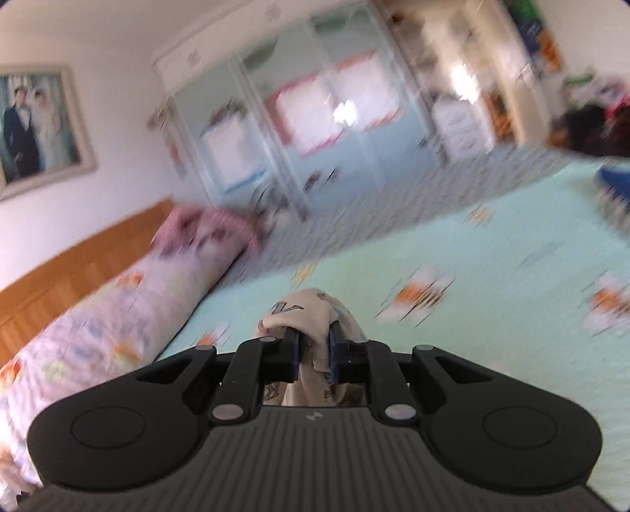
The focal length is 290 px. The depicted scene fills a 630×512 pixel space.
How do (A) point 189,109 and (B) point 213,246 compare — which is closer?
(B) point 213,246

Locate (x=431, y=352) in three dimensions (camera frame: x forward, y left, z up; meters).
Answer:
(0.082, -0.035, -0.029)

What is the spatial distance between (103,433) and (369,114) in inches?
96.37

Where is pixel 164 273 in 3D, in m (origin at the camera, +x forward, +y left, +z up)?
(0.973, 0.559, -0.063)

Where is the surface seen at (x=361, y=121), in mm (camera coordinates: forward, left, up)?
(2167, -352, 1080)

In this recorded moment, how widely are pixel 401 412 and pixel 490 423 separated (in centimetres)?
2.1

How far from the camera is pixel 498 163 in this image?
1.088m

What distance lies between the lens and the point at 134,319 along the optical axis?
0.761 m

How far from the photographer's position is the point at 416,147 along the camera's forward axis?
7.178ft

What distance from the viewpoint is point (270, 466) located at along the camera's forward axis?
43mm

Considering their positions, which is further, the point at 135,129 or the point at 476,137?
the point at 476,137

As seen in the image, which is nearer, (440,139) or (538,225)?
(538,225)

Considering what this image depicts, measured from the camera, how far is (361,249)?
912 millimetres

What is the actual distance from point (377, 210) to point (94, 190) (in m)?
1.564

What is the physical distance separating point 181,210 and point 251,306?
0.594 metres

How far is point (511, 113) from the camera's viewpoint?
2.399 meters

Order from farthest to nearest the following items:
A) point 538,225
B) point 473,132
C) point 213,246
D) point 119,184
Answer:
point 473,132 → point 119,184 → point 213,246 → point 538,225

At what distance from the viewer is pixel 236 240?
141.6 cm

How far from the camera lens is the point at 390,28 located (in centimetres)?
180.9

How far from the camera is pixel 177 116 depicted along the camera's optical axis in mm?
2276

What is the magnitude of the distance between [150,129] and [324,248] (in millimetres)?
1859

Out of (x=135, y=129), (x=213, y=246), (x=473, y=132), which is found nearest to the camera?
(x=213, y=246)

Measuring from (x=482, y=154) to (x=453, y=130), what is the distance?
871 millimetres
